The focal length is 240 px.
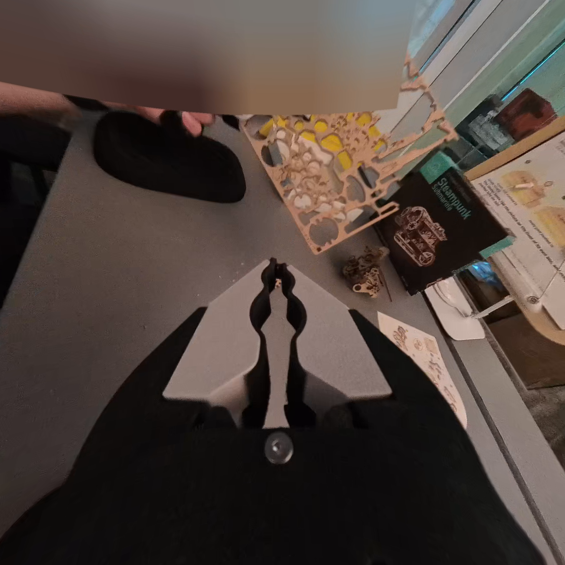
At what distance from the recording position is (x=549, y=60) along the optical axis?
2.860 meters

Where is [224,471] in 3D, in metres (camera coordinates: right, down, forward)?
(-0.011, 0.037, 0.047)

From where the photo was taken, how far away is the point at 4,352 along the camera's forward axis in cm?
16.2

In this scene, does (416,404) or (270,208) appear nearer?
(416,404)

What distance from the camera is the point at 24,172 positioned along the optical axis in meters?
0.799

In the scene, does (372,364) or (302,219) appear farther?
(302,219)

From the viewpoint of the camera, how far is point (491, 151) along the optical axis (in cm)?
287.8

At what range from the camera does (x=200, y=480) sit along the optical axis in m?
0.046

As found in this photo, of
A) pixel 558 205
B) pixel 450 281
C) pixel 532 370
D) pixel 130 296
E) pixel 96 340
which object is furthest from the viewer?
pixel 532 370

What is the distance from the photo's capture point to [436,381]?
356 mm

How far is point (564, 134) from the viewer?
15.05 inches

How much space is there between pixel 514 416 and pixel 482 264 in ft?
10.456

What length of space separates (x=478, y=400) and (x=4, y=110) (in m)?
0.724

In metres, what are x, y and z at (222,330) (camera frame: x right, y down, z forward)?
(-0.021, 0.017, 0.085)

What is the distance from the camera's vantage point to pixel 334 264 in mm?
393

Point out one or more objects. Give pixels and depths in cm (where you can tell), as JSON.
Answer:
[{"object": "part-built wooden model", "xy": [365, 273], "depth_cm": 35.5}, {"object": "dark kit box", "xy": [437, 226], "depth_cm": 41.3}, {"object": "instruction sheet", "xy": [425, 363]}, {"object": "grey table", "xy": [137, 244], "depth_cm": 24.6}]

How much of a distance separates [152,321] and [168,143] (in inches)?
9.66

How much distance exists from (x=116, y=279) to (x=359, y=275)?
305mm
